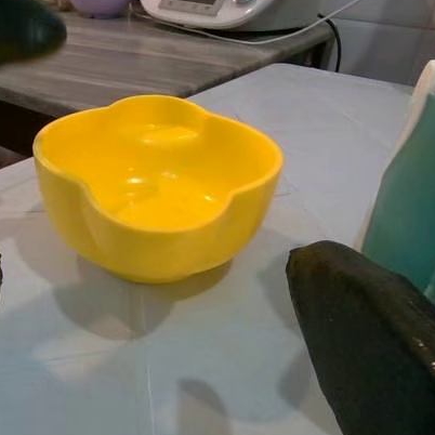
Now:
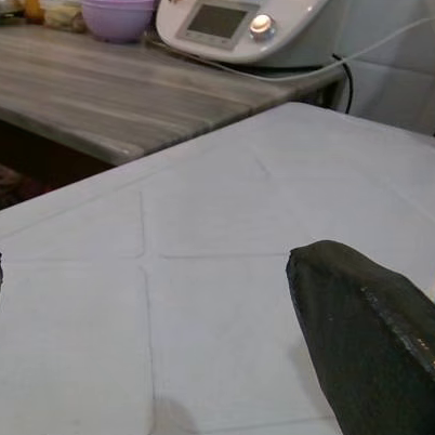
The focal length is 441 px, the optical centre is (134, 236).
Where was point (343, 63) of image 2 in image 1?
[327, 21]
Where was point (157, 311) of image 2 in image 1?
hidden
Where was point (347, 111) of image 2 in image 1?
[337, 70]
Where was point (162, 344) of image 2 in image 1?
hidden
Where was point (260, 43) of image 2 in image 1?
[242, 7]
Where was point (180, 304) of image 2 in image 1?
hidden
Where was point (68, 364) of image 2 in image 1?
[56, 295]
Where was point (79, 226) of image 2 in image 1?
hidden
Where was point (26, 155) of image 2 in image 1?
[17, 130]
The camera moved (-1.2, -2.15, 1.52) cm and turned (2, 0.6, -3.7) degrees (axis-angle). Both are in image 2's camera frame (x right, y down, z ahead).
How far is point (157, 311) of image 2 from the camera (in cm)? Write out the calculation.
Match in image 1: hidden, so can't triangulate
Estimated depth ≈ 21.7 cm
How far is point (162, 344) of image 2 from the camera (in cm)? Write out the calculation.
Match in image 1: hidden, so can't triangulate
Estimated depth ≈ 19.8 cm
